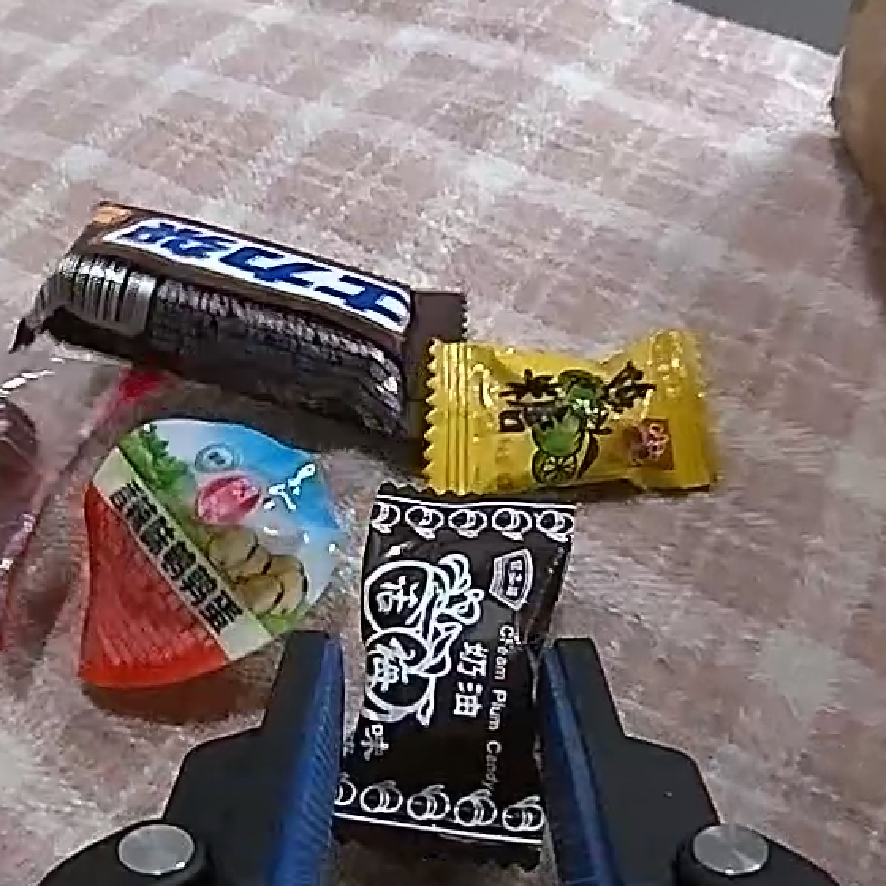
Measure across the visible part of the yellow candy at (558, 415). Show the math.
Actual size ~ 4.7 cm
Opposite edges: (425, 422), (710, 409)
Apparent size = sqrt((710 - 425)**2 + (422 - 409)**2) = 285 px
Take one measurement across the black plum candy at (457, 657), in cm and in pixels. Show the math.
Actual size ~ 4.7 cm
Opposite edges: (436, 850), (475, 497)
Apparent size = sqrt((475 - 436)**2 + (850 - 497)**2) = 355 px
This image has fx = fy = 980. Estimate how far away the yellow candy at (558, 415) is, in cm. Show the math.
Depth = focal length * actual size / apparent size = 980 * 4.7 / 285 = 16.2 cm
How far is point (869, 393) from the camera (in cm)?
16.5
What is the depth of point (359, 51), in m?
0.245
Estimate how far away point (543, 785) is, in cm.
10.8
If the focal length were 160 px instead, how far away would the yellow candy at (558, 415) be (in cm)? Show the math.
Depth = focal length * actual size / apparent size = 160 * 4.7 / 285 = 2.6 cm
